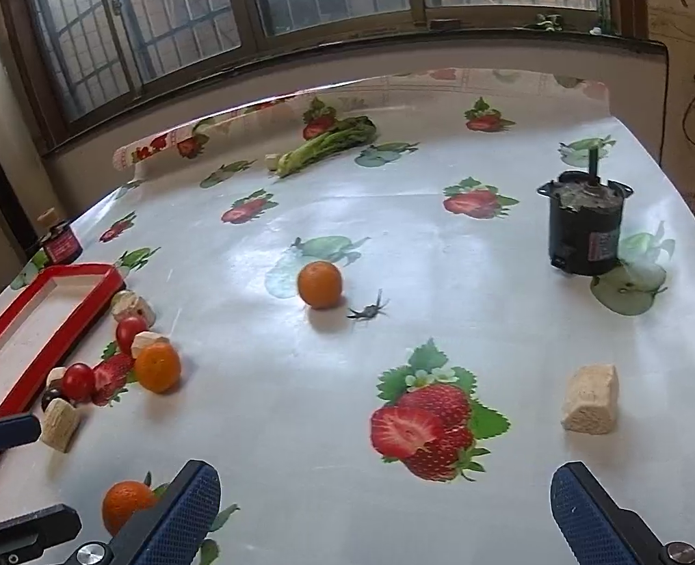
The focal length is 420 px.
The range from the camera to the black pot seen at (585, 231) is 26.2 cm.
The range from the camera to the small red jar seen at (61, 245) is 54.4 cm.
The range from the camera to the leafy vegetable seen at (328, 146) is 58.3 cm.
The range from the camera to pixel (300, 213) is 45.5 cm.
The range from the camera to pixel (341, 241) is 38.7 cm.
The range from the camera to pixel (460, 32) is 109.3 cm.
